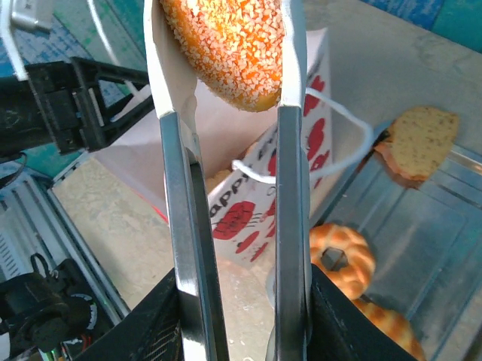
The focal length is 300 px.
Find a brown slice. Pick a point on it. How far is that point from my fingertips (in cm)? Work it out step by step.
Where the fingertips would meet: pixel (245, 279), depth ≈ 9.6 cm
Brown slice: pixel (419, 143), depth ≈ 42.6 cm
Ahead = object depth - fingertip depth = 42.6 - 9.6 = 33.0 cm
Right of the fingertips ≈ 25.7 cm
Down from the fingertips ≈ -8.4 cm
Distance = sqrt(ahead^2 + right^2 + down^2) = sqrt(33.0^2 + 25.7^2 + (-8.4)^2) = 42.7 cm
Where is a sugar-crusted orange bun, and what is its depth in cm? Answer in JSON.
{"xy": [230, 39], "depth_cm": 11.3}
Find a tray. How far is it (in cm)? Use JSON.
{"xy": [422, 232], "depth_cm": 41.0}
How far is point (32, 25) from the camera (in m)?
0.215
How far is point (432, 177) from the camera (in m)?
0.434
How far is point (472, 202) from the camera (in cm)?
41.0
